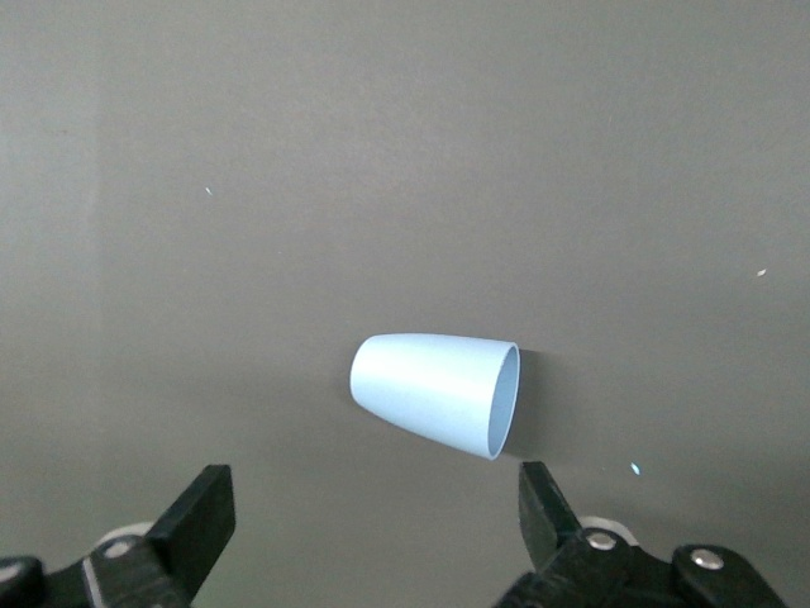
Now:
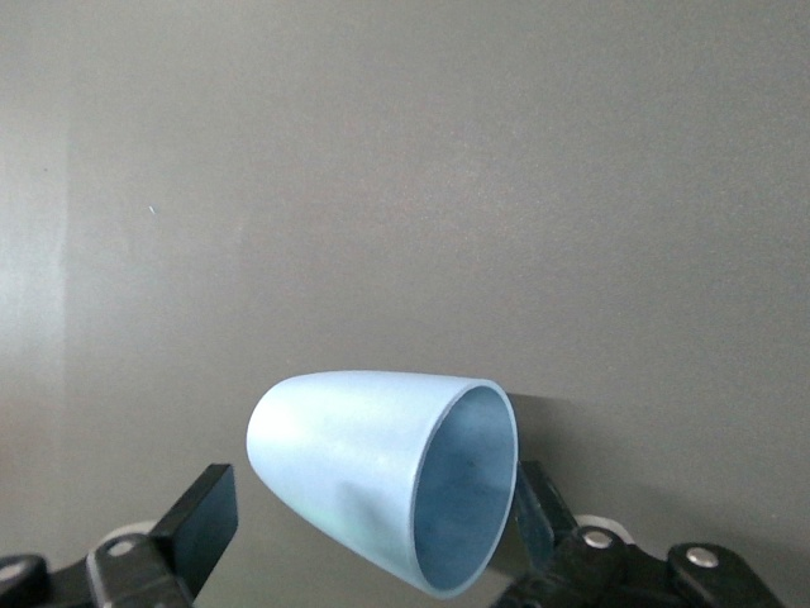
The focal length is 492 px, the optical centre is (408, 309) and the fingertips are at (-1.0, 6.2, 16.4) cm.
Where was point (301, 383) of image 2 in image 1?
[391, 340]
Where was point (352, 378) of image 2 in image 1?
[430, 339]
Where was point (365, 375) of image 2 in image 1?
[438, 338]
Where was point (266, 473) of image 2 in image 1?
[371, 405]
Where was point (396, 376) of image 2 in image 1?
[461, 340]
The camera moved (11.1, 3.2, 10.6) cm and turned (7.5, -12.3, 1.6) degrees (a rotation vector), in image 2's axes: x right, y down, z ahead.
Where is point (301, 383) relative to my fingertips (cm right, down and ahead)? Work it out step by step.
Match in image 1: (391, 340)
Lens distortion: small
Corrected for the turn = (391, 340) rotated by (-7.5, 12.3, -1.6) degrees = (500, 406)
Parallax in x = 500 - 301 = 199 px
Pixels from centre = 500 - 408 = 92 px
Depth = (focal length * move right - pixels from centre * move ahead) / parallax = (492 * 11.1 - 92 * 10.6) / 199 = (5461.2 - 975.2) / 199 = 4486 / 199 = 22.5 cm
Right of the camera = (x - centre x) * depth / focal length = (301 - 408) * 22.5 / 492 = -4.9 cm
Down from the camera = (y - centre y) * depth / focal length = (383 - 309) * 22.5 / 492 = 3.4 cm
From the fingertips = (right, down, depth) - fingertips = (-4.9, 3.4, 22.5) - (-1.0, 6.2, 16.4) = (-3.9, -2.8, 6.1) cm
Is that point where the fingertips would close? no
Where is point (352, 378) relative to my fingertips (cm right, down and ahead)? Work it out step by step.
Match in image 1: (430, 339)
Lens distortion: small
Corrected for the turn = (430, 339) rotated by (-7.5, 12.3, -1.6) degrees = (542, 405)
Parallax in x = 542 - 352 = 190 px
Pixels from centre = 542 - 408 = 134 px
Depth = (focal length * move right - pixels from centre * move ahead) / parallax = (492 * 11.1 - 134 * 10.6) / 190 = (5461.2 - 1420.4) / 190 = 4040.8 / 190 = 21.3 cm
Right of the camera = (x - centre x) * depth / focal length = (352 - 408) * 21.3 / 492 = -2.4 cm
Down from the camera = (y - centre y) * depth / focal length = (378 - 309) * 21.3 / 492 = 3.0 cm
From the fingertips = (right, down, depth) - fingertips = (-2.4, 3.0, 21.3) - (-1.0, 6.2, 16.4) = (-1.4, -3.2, 4.9) cm
Is that point where the fingertips would close? no
